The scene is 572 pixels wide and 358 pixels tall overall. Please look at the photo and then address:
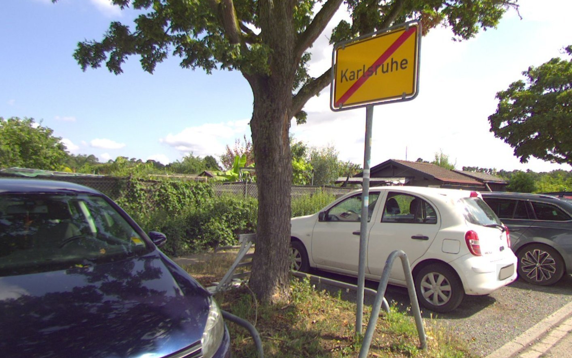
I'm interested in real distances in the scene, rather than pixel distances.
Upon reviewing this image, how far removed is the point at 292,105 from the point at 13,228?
10.5 ft

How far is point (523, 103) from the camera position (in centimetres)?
1405

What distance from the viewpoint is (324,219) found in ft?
20.6

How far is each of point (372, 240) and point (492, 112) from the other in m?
12.4

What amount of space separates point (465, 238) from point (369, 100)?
7.34ft

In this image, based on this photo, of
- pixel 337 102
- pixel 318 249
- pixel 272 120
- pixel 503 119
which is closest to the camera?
pixel 337 102

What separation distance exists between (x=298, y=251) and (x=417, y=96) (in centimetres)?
375

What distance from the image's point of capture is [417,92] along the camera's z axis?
136 inches

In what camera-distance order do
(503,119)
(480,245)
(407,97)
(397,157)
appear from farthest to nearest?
(397,157) → (503,119) → (480,245) → (407,97)

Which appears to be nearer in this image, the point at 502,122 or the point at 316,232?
the point at 316,232

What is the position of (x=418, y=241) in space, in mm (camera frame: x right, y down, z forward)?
(1722, 771, 5220)

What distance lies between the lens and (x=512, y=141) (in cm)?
1501

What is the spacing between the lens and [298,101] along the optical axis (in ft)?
16.8

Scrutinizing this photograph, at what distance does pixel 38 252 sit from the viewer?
3360mm

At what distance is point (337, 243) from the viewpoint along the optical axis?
6101mm

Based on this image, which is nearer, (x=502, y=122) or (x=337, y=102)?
(x=337, y=102)

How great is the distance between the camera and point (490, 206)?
5.81 m

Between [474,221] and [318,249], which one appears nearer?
[474,221]

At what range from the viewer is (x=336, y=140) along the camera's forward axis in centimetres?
2134

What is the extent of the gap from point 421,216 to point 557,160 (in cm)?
1199

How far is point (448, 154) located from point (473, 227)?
204ft

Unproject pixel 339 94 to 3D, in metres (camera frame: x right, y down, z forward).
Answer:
(0.55, -0.83, 4.14)

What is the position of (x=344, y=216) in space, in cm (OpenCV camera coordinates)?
(93, 57, 638)
